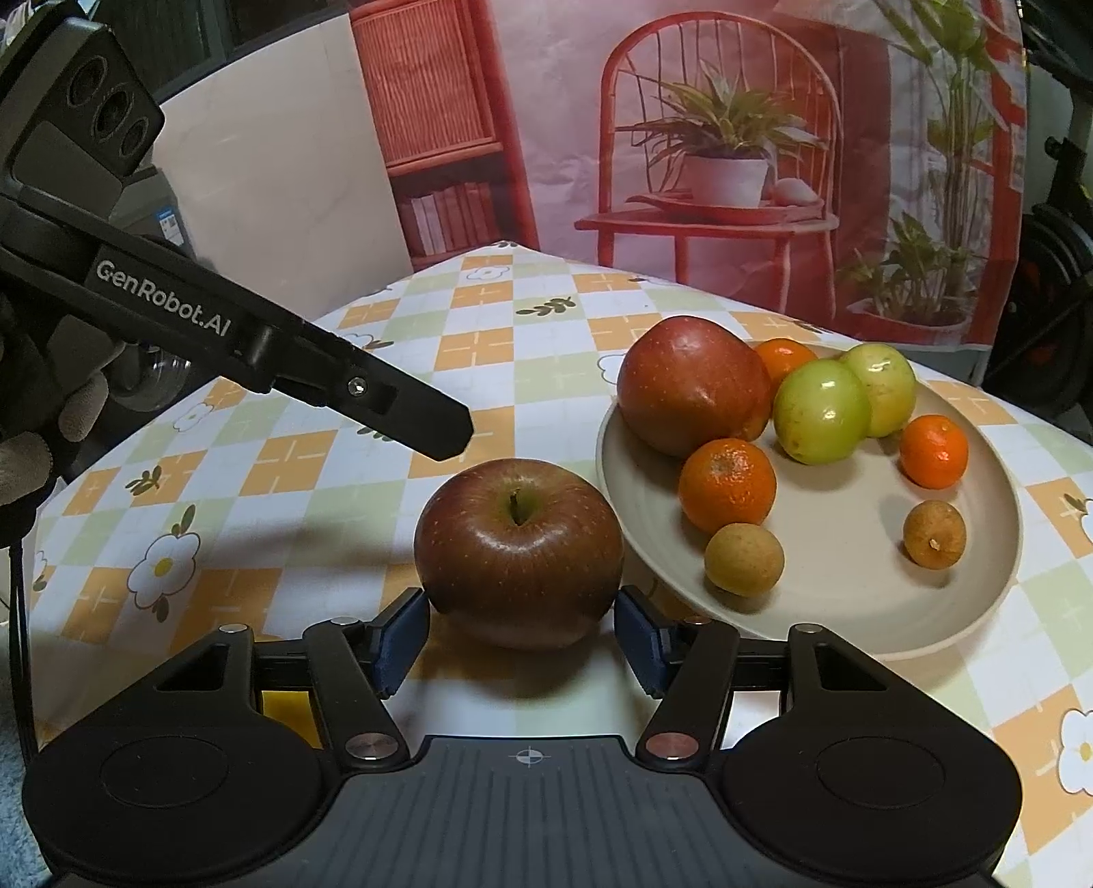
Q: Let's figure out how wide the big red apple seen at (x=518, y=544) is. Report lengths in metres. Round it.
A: 0.06 metres
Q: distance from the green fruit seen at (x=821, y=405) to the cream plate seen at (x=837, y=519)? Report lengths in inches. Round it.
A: 2 inches
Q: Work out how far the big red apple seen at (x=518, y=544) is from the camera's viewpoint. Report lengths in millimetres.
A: 127 millimetres
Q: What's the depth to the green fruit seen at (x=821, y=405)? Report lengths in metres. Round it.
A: 0.19 metres
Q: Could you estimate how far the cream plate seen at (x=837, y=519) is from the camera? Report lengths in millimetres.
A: 184 millimetres
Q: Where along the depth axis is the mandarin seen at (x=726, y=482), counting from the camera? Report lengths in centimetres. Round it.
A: 17 centimetres
